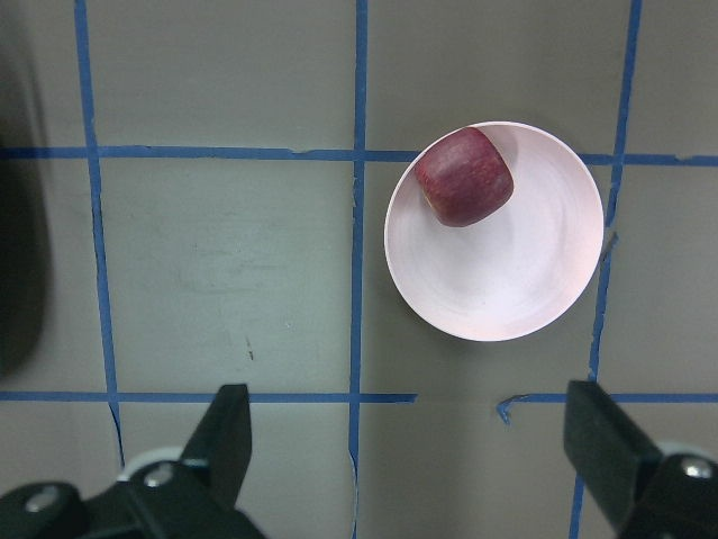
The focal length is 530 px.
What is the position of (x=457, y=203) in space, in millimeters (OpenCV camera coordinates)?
(76, -51, 405)

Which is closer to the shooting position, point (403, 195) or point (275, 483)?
point (403, 195)

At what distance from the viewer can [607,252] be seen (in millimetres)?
495

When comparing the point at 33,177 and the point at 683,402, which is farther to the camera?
the point at 683,402

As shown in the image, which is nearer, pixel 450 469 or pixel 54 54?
pixel 54 54

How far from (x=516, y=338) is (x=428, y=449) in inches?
5.95

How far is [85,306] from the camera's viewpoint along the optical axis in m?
0.497

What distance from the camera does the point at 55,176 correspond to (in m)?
0.471

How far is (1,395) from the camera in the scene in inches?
20.24

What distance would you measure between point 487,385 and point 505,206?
178mm

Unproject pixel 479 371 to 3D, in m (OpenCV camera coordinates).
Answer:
(0.119, 0.101, 0.518)

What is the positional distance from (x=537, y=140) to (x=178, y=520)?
436 millimetres

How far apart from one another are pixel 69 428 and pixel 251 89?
373 mm

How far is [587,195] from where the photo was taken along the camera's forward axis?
45.9cm

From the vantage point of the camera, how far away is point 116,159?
18.46 inches

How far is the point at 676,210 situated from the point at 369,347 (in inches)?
12.51

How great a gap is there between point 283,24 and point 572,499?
545 millimetres

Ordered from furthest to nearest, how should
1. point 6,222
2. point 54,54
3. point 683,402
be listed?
point 683,402, point 6,222, point 54,54

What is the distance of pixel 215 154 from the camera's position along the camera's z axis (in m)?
0.470

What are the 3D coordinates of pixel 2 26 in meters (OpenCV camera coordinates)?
(-0.299, -0.204, 0.444)

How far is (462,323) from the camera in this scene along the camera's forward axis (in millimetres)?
489

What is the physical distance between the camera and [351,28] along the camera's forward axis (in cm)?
44.9

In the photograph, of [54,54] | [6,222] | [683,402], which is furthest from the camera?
[683,402]
